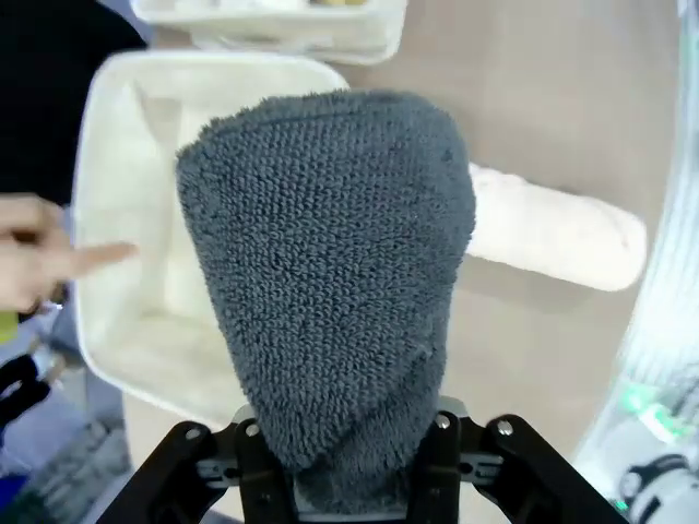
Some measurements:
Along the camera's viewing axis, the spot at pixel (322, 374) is ninety-one millimetres out.
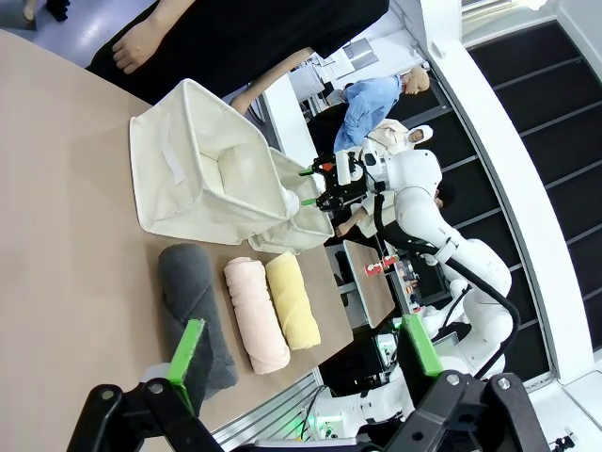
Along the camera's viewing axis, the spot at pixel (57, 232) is three hundred thirty-seven millimetres out.
